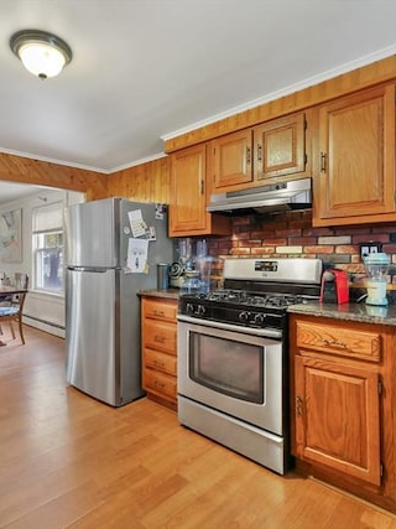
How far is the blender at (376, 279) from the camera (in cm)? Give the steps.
Endpoints: (376, 252), (376, 306)
Actual size ≈ 31.3 cm
Size in pixels = 306 - 252 = 54 px
Focal length ≈ 340 px
Distance = focal length × actual size / size in pixels = 340 × 31.3 / 54 = 197.1 cm
